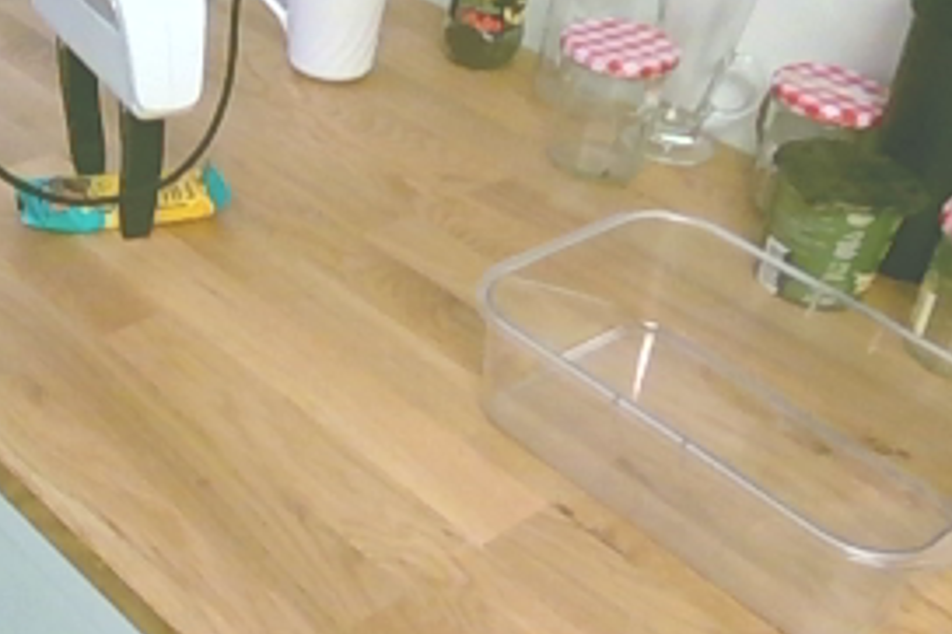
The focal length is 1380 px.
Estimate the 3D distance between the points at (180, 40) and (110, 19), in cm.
5.1
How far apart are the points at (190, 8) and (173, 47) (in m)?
0.022
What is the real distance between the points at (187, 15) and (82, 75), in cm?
15.8
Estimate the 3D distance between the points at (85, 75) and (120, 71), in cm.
11.8
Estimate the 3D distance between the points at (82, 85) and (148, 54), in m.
0.155
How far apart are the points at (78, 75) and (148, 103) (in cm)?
14.4
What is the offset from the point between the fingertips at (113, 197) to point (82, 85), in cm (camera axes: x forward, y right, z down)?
-0.7, -1.9, -6.9
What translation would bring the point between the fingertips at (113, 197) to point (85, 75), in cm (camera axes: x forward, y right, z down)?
-1.0, -1.6, -7.5
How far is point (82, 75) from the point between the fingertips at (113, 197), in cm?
7.8
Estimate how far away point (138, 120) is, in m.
0.782
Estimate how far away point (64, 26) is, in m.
0.826
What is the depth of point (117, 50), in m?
0.752
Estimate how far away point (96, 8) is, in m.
0.769
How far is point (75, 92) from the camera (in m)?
0.866
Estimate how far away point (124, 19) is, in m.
0.715
